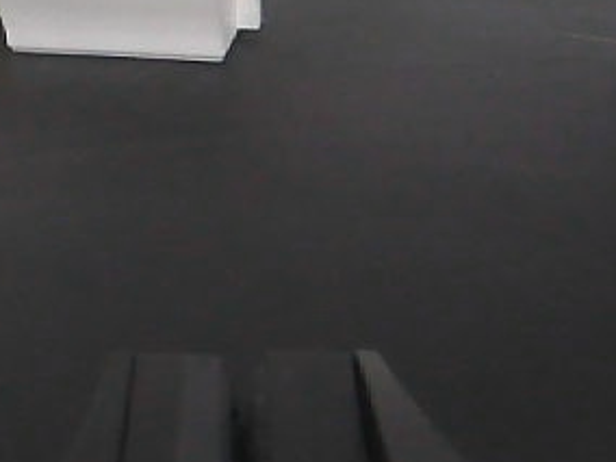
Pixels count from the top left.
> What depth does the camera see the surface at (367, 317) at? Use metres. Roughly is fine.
Roughly 0.40 metres.
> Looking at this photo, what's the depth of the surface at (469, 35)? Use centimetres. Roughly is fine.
Roughly 62 centimetres.
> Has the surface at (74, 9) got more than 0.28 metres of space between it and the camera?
Yep.
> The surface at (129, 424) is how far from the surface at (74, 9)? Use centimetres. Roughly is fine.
Roughly 51 centimetres.
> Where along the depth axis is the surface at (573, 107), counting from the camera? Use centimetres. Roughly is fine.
Roughly 55 centimetres.
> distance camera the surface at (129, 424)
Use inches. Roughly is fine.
Roughly 4 inches.
